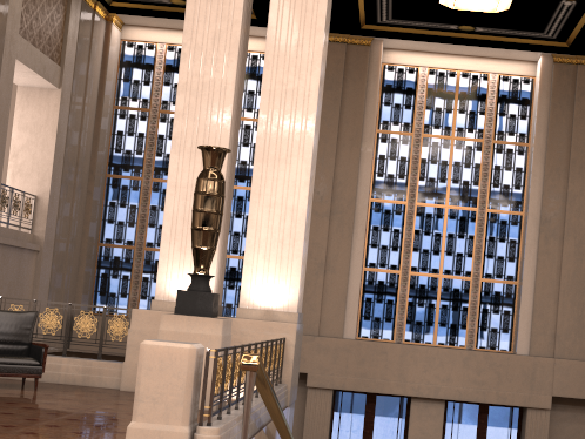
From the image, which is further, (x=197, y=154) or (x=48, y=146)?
(x=48, y=146)

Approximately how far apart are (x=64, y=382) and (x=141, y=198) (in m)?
8.12

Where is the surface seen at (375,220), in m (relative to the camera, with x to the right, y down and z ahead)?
(1.59, 0.01, 19.81)

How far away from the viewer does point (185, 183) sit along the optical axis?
12.7 metres

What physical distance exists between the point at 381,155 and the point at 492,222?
2503mm

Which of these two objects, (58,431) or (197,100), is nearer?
(58,431)

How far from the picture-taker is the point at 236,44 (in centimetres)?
1281

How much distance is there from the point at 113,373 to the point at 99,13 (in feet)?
29.9

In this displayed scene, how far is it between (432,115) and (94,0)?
21.6 feet

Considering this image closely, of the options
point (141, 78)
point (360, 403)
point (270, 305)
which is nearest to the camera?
point (270, 305)

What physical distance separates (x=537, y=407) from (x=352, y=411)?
3.38 m

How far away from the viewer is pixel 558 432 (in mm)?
18774

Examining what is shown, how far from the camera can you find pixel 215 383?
7.29 m

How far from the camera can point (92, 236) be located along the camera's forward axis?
1982 centimetres

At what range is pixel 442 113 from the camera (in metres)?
19.9

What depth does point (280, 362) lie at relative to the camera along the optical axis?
11856 millimetres

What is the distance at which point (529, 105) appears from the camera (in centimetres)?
1976

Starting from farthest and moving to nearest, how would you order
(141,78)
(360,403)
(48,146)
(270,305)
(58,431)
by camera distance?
(141,78) → (360,403) → (48,146) → (270,305) → (58,431)

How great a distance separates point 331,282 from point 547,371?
14.0 feet

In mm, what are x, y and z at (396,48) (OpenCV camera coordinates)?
(2021, -3306, 20051)

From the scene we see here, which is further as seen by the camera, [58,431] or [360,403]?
[360,403]

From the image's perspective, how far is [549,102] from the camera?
19.1m

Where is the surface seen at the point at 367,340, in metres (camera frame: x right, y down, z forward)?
(1.35, 2.20, 18.62)
